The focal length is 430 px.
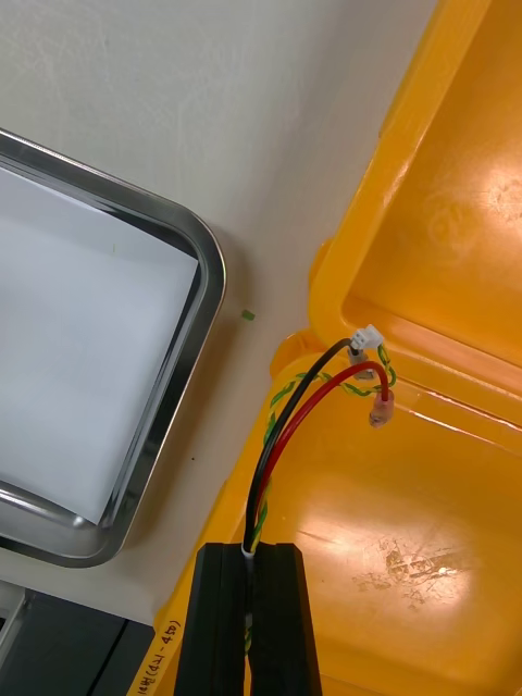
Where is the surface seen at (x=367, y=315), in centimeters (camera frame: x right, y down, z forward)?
(6.3, -1.7, 23.6)

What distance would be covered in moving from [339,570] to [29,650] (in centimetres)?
50.5

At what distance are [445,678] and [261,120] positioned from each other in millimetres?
456

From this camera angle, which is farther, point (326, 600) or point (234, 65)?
point (326, 600)

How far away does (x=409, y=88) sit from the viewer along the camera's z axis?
0.164 metres

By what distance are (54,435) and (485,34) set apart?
0.344 metres

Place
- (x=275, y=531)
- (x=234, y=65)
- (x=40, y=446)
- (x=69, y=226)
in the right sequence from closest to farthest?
(x=234, y=65), (x=69, y=226), (x=40, y=446), (x=275, y=531)

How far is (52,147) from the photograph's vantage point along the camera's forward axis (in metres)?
0.236

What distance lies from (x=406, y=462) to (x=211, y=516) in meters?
0.142

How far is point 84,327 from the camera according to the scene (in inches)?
10.47

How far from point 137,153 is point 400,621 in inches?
15.44

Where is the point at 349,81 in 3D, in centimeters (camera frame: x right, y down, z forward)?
(5.1, -14.0, 22.2)

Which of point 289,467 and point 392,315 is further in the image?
point 289,467

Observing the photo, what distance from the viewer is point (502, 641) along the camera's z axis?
0.349 metres

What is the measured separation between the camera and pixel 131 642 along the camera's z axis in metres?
0.551

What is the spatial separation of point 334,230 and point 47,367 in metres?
0.199

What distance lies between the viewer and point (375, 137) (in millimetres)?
231

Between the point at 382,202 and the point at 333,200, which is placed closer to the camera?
the point at 382,202

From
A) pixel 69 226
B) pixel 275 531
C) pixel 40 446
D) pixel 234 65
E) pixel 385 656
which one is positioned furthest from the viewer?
pixel 385 656

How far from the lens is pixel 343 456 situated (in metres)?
0.295

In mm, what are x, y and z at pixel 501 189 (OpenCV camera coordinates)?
(140, -88, 238)

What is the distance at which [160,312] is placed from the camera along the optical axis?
0.259 m

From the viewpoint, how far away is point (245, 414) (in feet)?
0.944
